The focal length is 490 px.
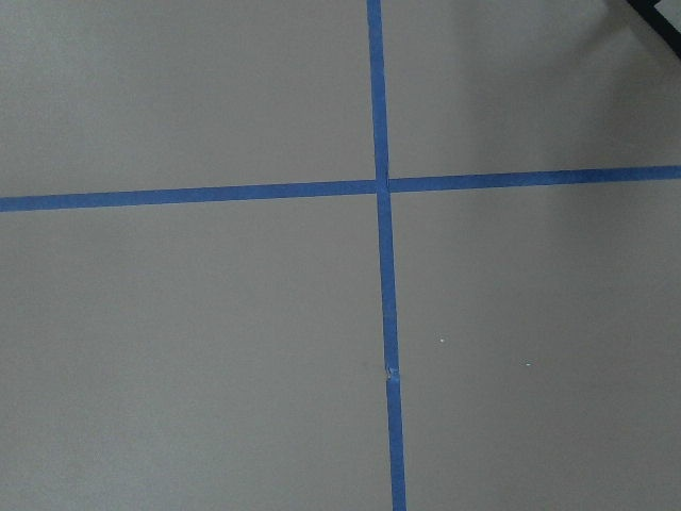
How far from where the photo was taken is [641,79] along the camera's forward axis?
361 millimetres

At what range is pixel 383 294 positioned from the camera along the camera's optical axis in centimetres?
36.0

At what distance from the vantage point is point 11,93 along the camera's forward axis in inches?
13.73

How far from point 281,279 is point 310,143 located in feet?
0.329

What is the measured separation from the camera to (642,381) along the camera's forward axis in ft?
1.205

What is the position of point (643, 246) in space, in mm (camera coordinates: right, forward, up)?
(223, 364, 9)

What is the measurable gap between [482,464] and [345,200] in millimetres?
219

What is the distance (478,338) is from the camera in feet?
1.191

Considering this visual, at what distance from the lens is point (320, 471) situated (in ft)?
1.189

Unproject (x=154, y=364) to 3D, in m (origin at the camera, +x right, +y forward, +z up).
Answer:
(-0.134, 0.357, -0.077)

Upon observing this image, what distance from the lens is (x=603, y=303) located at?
0.365 metres

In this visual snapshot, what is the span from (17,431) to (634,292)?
462 millimetres

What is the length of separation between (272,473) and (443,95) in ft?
0.988

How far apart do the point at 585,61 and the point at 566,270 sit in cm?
15.3

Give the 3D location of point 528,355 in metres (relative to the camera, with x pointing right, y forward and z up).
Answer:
(0.138, 0.364, -0.071)

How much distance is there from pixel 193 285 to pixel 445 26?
260 millimetres

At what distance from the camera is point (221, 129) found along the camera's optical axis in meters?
0.353

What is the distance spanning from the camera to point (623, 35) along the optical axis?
35.9cm
